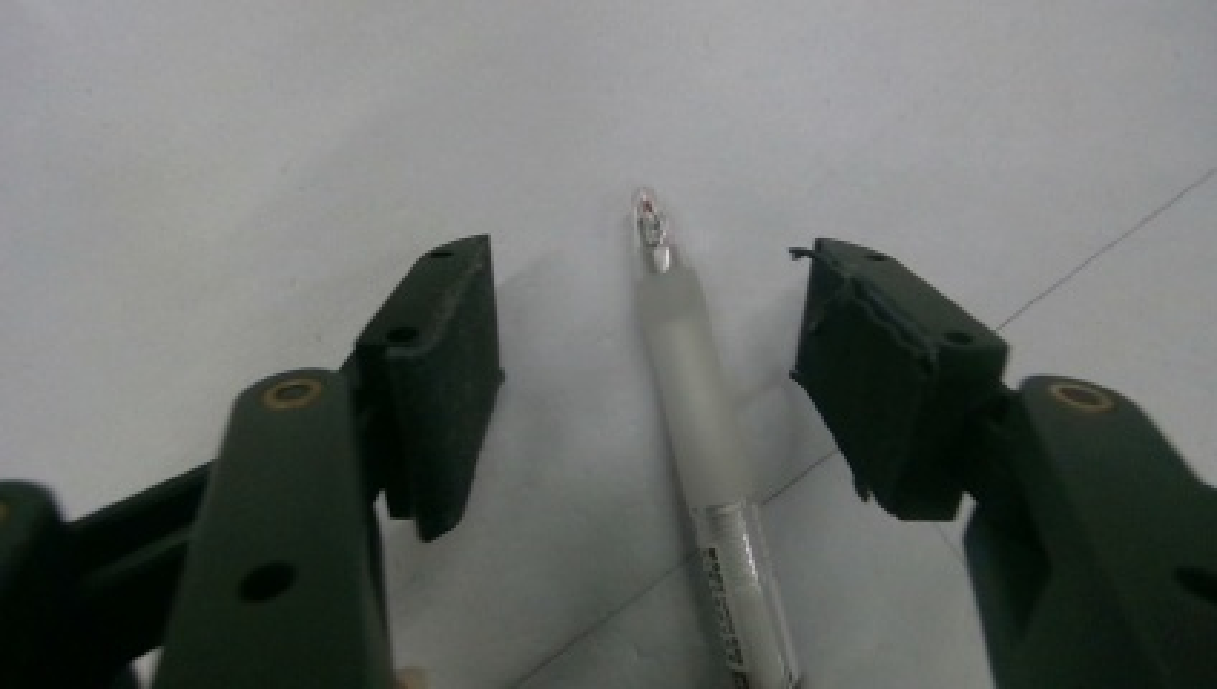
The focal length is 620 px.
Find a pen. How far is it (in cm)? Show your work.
Location: (704, 429)
Opposite edges: (672, 449), (739, 433)
Span in pixels = sqrt((739 - 672)^2 + (449 - 433)^2) = 69 px
Actual span ≈ 1.1 cm
Distance = focal length * actual span / span in pixels = 620 * 1.1 / 69 = 9.9 cm
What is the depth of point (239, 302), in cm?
11.0
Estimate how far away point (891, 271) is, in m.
0.087
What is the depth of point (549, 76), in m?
0.116
